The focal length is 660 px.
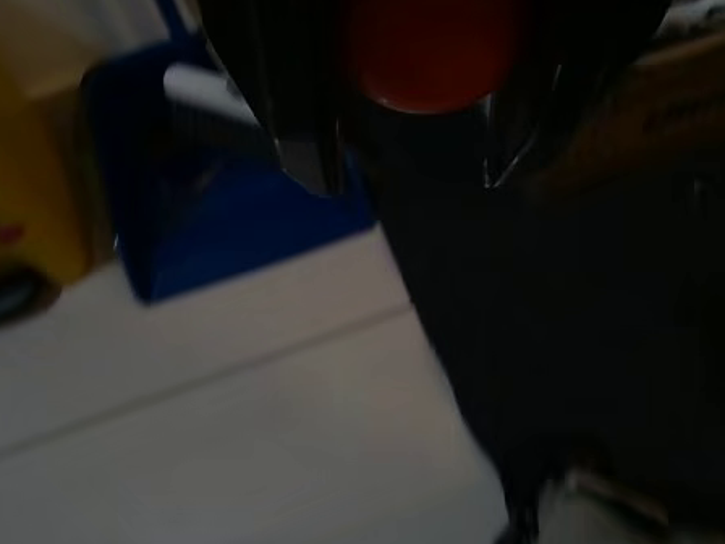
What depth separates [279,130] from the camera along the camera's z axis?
0.08 meters

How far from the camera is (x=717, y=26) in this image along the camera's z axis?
1.481 feet

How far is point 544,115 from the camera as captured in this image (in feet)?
0.27

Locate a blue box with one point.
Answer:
(222, 198)

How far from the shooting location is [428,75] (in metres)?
0.08

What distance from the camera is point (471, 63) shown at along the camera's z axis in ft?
0.25

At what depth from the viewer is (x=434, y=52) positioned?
7.5 cm

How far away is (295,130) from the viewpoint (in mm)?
79

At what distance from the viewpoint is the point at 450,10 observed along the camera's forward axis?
2.86 inches
